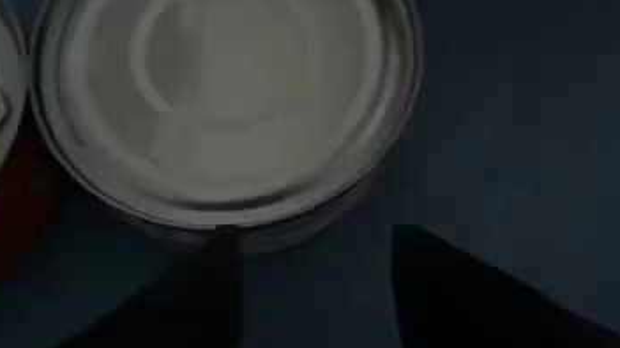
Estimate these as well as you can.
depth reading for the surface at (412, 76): 122 millimetres.
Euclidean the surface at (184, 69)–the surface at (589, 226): 105 millimetres.
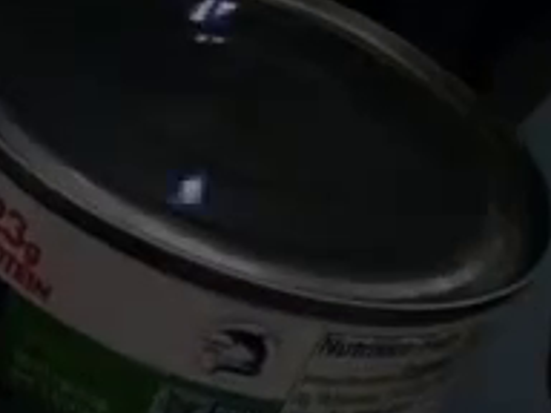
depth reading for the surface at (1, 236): 97 millimetres.
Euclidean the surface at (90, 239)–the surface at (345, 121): 46 millimetres.
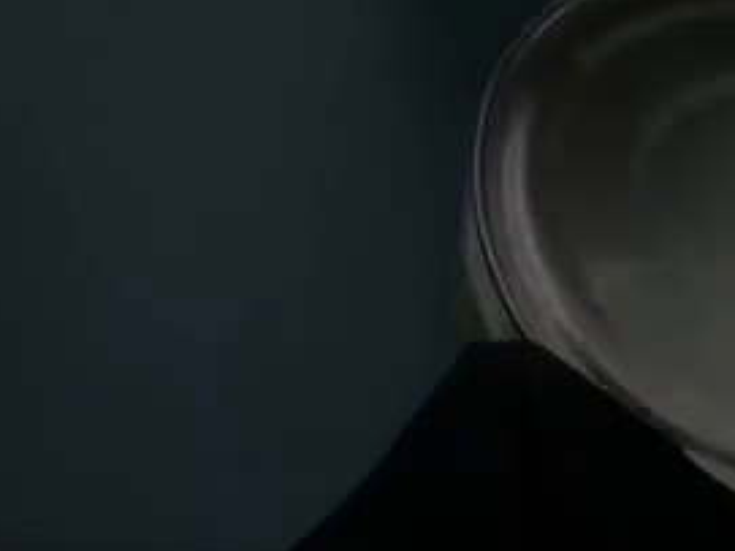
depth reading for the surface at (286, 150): 162 millimetres.
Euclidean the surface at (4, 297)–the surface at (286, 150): 54 millimetres.
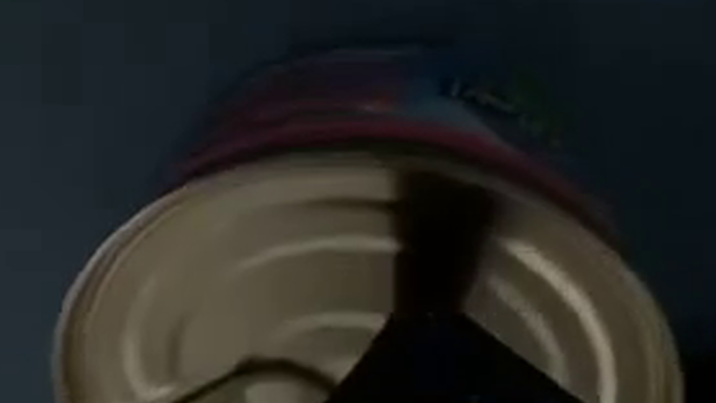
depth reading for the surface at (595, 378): 110 millimetres.
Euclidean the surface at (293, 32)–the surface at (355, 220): 40 millimetres.
